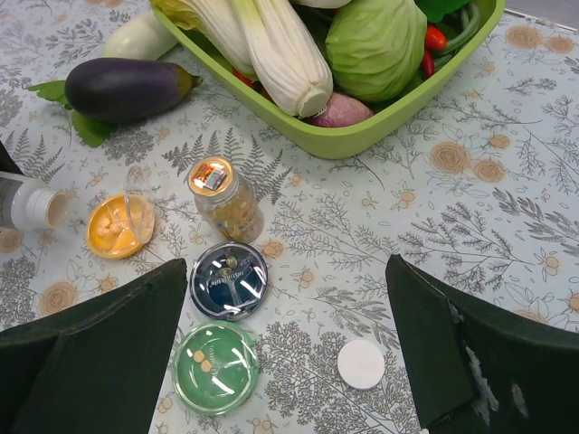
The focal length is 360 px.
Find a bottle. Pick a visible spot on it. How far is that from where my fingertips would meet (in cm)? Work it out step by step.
Where the fingertips would meet: pixel (286, 266), depth: about 14.9 cm
Bottle: pixel (31, 207), depth: about 31.0 cm
Forward = object depth - fingertip depth = 31.0 - 14.9 = 16.1 cm
Right of the fingertips: about -22.7 cm
Down from the fingertips: about -3.1 cm
Total distance = sqrt(forward^2 + right^2 + down^2) = sqrt(16.1^2 + (-22.7)^2 + (-3.1)^2) = 28.0 cm
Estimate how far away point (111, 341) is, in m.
0.087
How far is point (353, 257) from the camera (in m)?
0.341
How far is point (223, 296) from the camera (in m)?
0.322
